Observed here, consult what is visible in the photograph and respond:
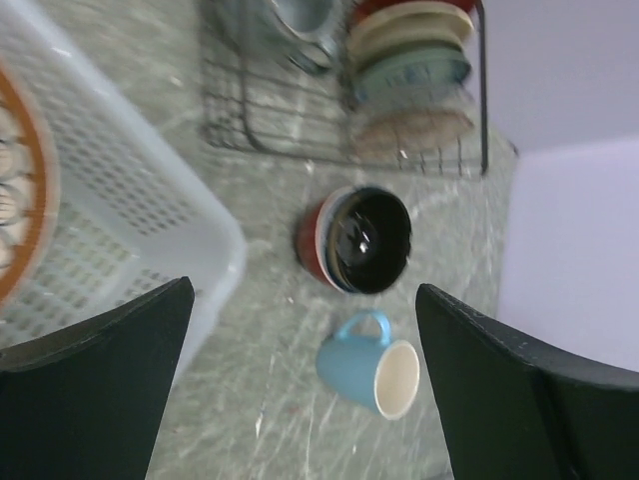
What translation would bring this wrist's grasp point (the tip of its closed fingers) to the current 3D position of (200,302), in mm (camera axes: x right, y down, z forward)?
(-76, 24, 123)

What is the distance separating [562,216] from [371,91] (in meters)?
0.631

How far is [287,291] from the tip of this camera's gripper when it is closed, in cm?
30.6

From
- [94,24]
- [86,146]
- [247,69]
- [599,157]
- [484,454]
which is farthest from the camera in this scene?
[599,157]

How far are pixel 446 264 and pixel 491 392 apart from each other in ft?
2.134

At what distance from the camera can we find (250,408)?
419 millimetres

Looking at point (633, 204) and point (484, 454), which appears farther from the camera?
point (633, 204)

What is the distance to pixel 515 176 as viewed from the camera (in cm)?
94.4

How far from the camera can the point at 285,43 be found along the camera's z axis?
0.336 metres

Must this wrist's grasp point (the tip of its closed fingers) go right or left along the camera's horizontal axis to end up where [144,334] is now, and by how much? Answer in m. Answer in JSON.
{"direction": "left", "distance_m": 0.044}

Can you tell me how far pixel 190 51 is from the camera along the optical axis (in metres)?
0.368

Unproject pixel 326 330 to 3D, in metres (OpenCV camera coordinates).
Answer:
(0.011, 0.111, 0.496)

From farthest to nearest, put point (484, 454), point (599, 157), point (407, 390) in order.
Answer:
1. point (599, 157)
2. point (407, 390)
3. point (484, 454)

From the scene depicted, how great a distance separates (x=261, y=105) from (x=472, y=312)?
36.9 cm

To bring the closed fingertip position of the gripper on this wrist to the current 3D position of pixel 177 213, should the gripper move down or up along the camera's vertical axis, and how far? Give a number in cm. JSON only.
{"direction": "up", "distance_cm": 3.9}

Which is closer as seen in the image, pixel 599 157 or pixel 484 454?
pixel 484 454

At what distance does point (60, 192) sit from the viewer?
0.962ft

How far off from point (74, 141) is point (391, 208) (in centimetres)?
30.2

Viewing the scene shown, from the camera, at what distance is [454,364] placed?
0.105 m

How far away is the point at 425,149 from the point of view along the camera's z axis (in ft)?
1.794

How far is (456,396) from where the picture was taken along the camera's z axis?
0.340ft

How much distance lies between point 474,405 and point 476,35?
25.96 inches

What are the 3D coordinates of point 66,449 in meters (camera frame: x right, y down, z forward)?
(-0.051, 0.042, 0.078)

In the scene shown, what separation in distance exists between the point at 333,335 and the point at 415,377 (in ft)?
0.367

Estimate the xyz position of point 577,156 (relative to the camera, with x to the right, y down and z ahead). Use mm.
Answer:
(575, -190, 856)

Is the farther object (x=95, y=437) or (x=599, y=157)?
(x=599, y=157)

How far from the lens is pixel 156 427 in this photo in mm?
119
